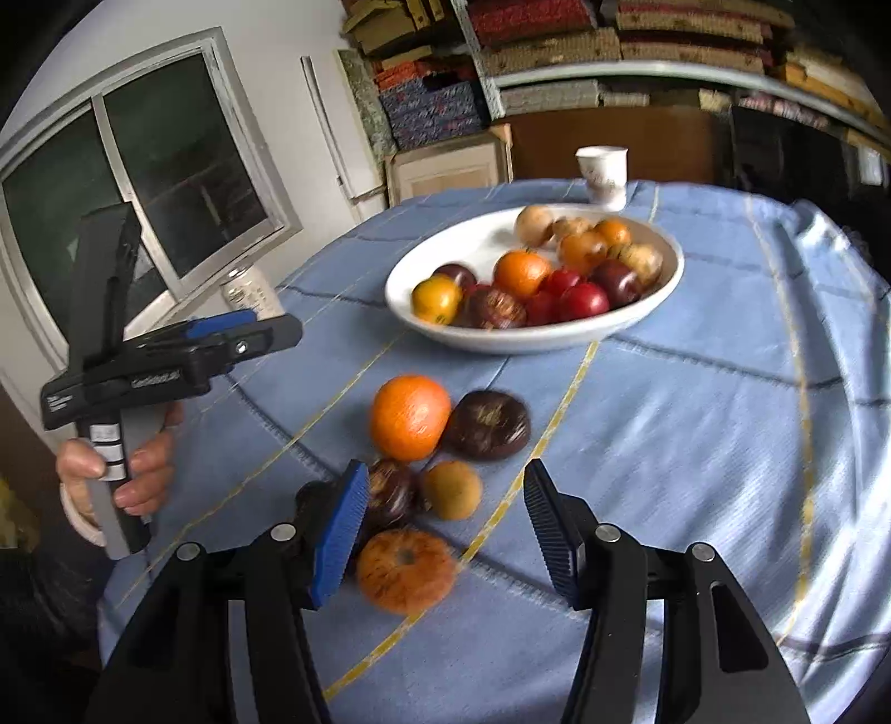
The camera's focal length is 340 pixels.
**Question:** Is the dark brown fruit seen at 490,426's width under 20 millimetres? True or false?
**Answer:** False.

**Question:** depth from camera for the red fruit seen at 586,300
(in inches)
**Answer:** Approx. 7.6 inches.

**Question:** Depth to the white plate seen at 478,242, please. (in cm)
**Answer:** Approx. 36.5 centimetres.

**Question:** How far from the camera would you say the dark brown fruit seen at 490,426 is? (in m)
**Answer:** Approx. 0.172 metres.

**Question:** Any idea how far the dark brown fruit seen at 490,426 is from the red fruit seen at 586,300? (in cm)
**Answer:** Approx. 9.7 centimetres.

